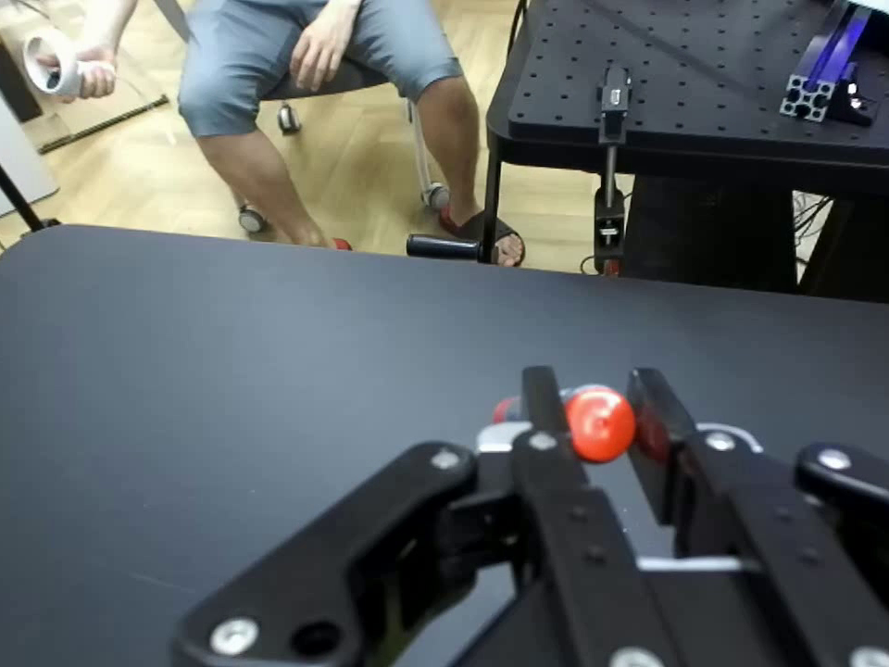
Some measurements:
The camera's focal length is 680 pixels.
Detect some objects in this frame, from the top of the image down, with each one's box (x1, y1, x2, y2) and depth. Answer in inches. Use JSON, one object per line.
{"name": "office chair", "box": [155, 0, 449, 233], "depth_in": 56.6}
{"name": "black metal clamp", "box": [780, 0, 876, 127], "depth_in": 18.7}
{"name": "black metal clamp", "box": [594, 66, 631, 275], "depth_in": 18.9}
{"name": "black metal pole", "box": [478, 150, 501, 264], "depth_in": 27.0}
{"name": "black sandal", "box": [439, 208, 526, 267], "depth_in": 66.0}

